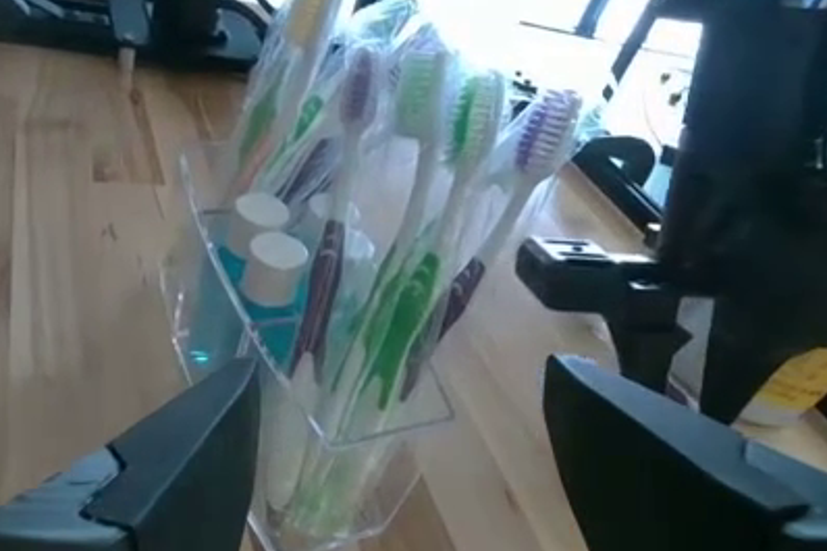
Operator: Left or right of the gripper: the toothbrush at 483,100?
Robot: right
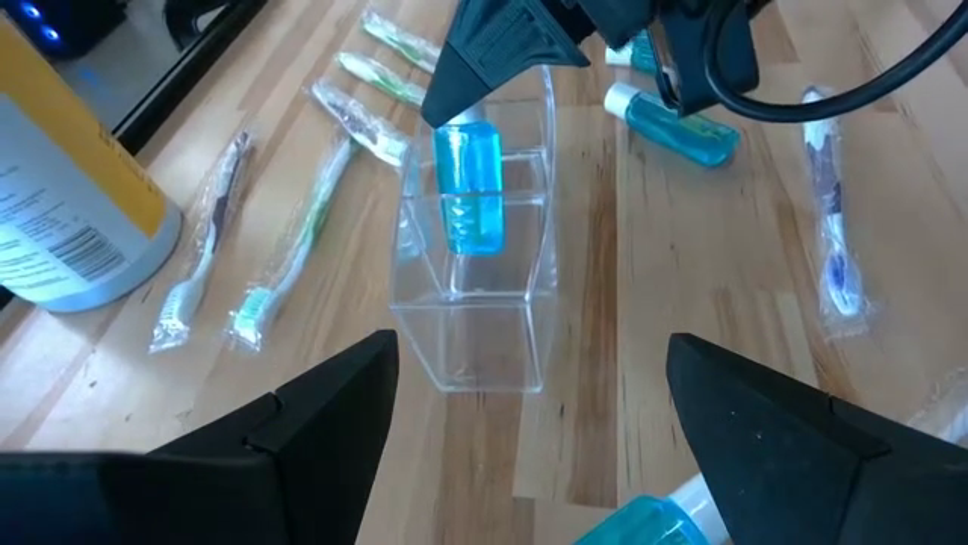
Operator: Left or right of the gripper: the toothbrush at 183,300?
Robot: left
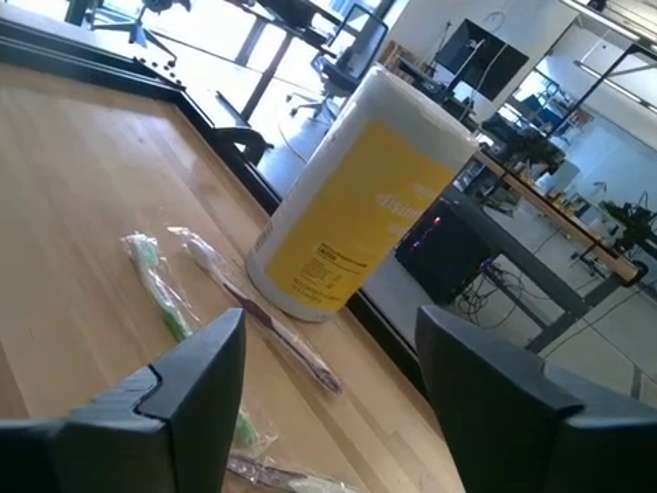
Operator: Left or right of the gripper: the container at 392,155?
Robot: right
